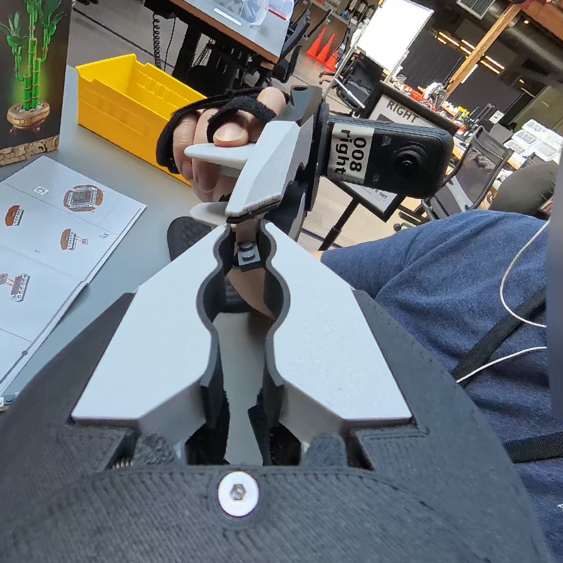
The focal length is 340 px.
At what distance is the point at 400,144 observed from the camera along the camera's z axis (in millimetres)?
227

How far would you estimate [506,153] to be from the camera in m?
2.17

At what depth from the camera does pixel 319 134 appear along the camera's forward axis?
0.663 ft

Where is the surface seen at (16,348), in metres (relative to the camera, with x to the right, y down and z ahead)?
(-0.262, 0.066, 0.317)

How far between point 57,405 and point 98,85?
65.0cm

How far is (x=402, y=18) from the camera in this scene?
3501 mm

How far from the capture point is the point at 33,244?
392 millimetres

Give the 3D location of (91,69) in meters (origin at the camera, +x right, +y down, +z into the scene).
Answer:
(-0.342, -0.385, 0.558)

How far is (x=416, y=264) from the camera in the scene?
0.41m

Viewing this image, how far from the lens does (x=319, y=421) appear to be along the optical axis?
0.07m

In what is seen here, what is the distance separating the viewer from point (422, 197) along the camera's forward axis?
0.24 metres

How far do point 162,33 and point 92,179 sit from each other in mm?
4159

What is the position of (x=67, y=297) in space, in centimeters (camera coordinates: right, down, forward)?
(-24.4, 1.8, 36.9)

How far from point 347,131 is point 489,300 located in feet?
0.73

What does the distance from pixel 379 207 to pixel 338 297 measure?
1.02 metres

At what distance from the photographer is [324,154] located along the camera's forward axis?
0.25m
